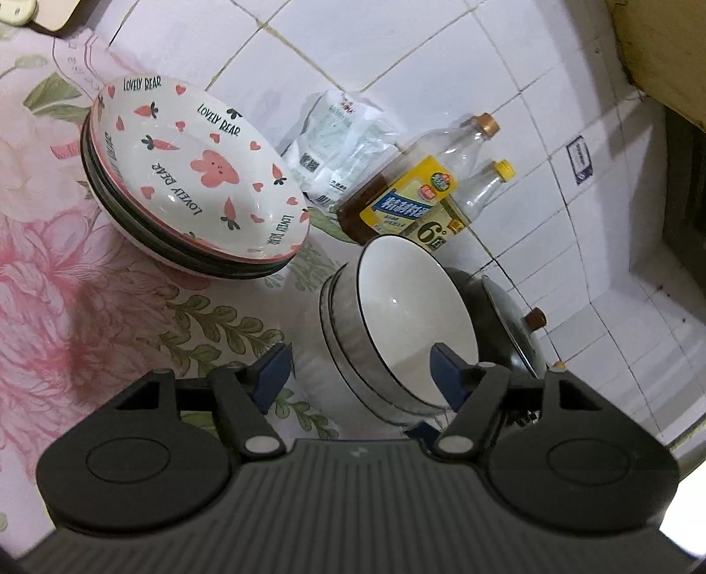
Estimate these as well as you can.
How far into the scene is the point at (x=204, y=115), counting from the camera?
10.2 in.

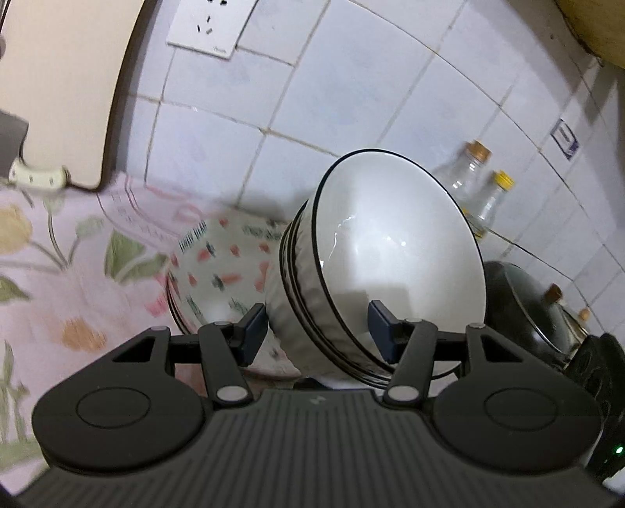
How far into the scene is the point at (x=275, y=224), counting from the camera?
14.3 in.

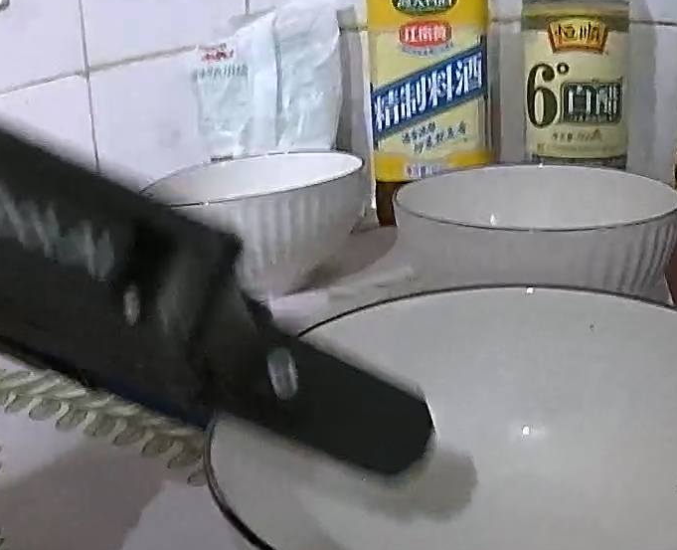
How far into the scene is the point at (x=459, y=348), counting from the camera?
7.0 in.

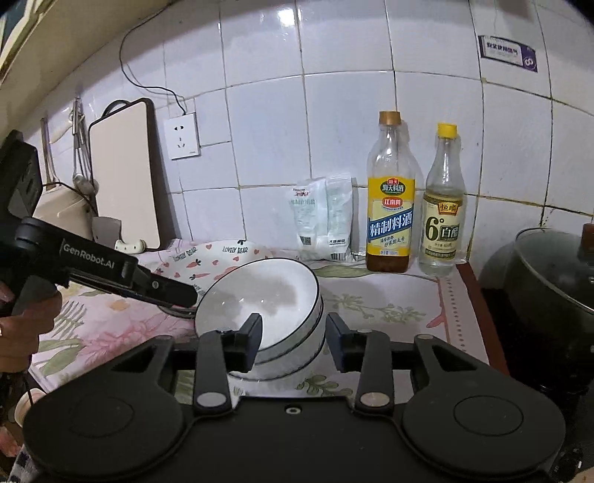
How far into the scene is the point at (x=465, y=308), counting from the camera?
13.6 in.

